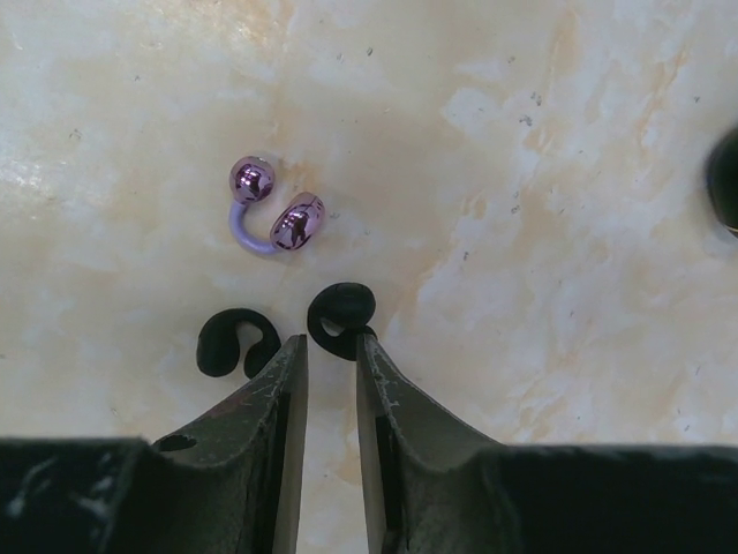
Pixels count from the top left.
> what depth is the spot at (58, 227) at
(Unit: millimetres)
137 millimetres
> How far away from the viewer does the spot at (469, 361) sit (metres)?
0.186 metres
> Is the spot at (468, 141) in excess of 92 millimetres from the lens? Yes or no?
Yes
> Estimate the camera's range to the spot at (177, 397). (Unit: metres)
0.163 metres
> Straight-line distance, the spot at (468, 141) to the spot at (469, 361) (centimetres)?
7.9 centimetres
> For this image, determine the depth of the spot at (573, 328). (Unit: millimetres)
191 millimetres
